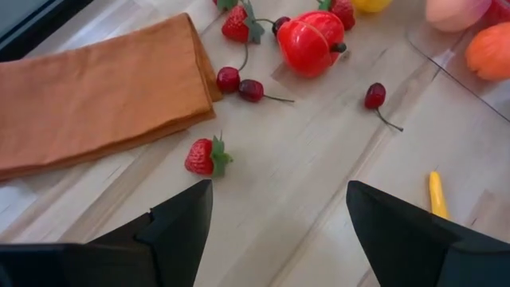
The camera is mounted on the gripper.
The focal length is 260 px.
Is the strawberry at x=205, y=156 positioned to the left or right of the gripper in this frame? left
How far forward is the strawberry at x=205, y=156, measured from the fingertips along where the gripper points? 101 mm
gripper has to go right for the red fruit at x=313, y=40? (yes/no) yes
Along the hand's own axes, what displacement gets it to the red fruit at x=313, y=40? right by 38 mm; up by 65 mm; forward by 142 mm
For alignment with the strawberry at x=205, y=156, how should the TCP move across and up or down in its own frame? left by 53 mm; down by 26 mm
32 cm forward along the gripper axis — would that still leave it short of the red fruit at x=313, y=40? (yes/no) no
